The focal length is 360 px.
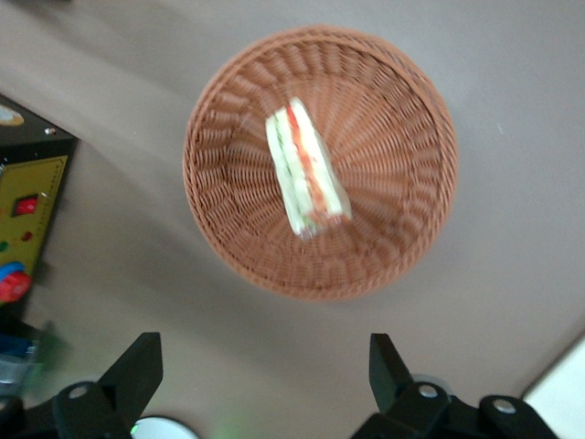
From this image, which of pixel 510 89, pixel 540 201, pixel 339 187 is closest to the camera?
pixel 339 187

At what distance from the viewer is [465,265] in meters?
0.445

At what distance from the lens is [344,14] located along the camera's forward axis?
0.376 m

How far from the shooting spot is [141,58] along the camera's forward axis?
1.366ft

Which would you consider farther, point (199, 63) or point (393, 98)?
point (199, 63)

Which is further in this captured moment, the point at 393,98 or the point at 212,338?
the point at 212,338

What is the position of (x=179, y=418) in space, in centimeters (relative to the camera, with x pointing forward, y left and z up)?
(58.3, 19.1, -32.1)

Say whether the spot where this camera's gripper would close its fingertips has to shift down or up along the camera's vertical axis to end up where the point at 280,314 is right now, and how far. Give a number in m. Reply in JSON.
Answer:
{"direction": "down", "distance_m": 0.074}

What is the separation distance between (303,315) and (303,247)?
4.23 inches

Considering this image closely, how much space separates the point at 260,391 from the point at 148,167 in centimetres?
37.0

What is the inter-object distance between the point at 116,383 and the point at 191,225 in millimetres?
376

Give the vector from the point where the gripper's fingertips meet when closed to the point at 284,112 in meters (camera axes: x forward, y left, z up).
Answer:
(0.216, -0.001, 0.172)

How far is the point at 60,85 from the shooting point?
438 mm

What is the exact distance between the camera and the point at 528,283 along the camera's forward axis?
1.448ft

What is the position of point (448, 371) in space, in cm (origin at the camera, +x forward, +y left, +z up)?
(49.4, -21.5, -20.7)

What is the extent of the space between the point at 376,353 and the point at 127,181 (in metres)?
0.430

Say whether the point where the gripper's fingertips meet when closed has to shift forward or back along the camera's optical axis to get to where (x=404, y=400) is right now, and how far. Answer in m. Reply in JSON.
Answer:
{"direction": "back", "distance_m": 0.063}

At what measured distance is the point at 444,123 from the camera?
0.346m

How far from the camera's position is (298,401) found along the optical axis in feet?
1.778

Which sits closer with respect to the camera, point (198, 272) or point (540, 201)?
point (540, 201)

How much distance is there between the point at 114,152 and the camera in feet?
1.498

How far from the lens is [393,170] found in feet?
1.329

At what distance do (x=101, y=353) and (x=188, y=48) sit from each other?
1.556ft

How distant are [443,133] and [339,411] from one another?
42.6cm

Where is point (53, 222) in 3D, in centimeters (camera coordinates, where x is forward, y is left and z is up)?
(49.9, 34.2, 0.2)

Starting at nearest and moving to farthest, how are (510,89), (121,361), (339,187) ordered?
1. (121,361)
2. (339,187)
3. (510,89)

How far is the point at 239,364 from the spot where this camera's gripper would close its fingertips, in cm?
41.1
